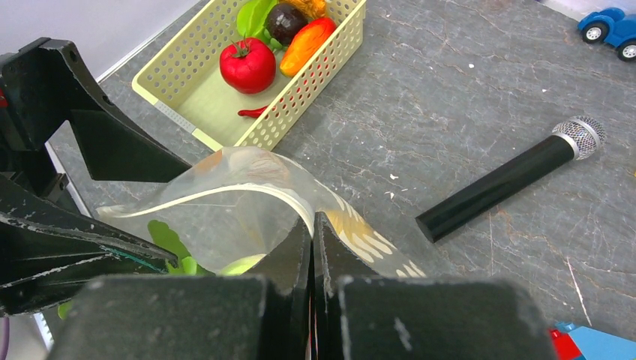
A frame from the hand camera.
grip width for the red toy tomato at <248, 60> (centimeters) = 7.8
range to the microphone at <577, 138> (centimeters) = 35.1
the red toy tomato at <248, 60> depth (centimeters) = 44.7
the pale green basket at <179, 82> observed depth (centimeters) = 50.5
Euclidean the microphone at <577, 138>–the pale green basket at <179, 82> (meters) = 0.533
